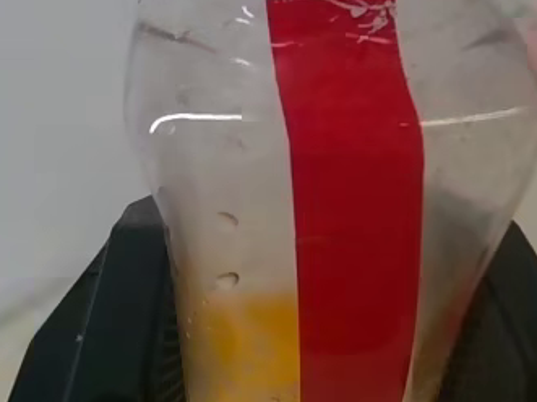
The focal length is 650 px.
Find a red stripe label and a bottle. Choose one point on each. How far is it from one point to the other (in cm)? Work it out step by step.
Red stripe label: at (380, 188), depth: about 6.2 cm
Bottle: at (351, 240), depth: about 6.2 cm
Difference in the image plane: about 0.6 cm
Depth difference = 6.2 - 6.2 = 0.0 cm
Total distance = sqrt(difference in the image plane^2 + depth difference^2) = sqrt(0.6^2 + 0.0^2) = 0.6 cm
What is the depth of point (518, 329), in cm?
6.3
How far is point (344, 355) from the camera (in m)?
0.066
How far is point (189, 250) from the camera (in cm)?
7.0
